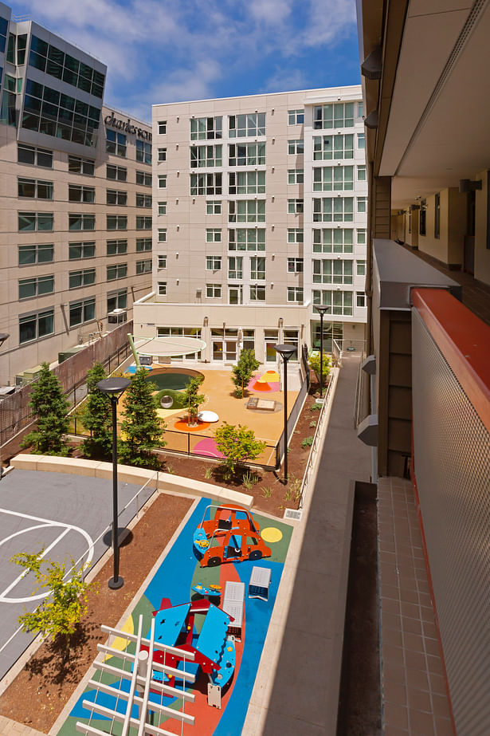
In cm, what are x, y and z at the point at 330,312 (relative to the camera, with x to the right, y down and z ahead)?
(746, -488, 3928)

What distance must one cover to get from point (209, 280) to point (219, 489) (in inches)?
1169

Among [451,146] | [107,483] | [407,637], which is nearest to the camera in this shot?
[407,637]

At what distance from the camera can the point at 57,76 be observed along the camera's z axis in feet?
116

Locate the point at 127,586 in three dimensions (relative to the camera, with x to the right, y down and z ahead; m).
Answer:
(-3.09, 5.77, 11.86)

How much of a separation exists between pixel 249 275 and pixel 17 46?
79.0 feet

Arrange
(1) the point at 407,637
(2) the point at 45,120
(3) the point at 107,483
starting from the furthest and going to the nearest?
(2) the point at 45,120, (3) the point at 107,483, (1) the point at 407,637

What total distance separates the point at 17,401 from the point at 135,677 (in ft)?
60.2

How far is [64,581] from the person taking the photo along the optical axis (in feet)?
38.0

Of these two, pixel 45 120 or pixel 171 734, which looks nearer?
pixel 171 734

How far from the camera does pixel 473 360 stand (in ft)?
6.72

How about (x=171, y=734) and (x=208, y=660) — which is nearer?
(x=171, y=734)

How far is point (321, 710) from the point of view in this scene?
27.6 ft

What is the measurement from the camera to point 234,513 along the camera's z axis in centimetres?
1438

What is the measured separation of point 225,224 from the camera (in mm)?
41844

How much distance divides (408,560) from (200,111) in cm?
4465

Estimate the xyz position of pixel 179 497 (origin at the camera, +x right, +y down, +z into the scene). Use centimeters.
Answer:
(-231, 459, 1588)

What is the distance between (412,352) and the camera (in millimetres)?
4801

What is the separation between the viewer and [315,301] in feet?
130

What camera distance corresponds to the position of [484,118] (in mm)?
6762

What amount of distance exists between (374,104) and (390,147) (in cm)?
147

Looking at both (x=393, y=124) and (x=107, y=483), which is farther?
(x=107, y=483)

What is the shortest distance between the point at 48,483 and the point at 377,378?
49.6ft
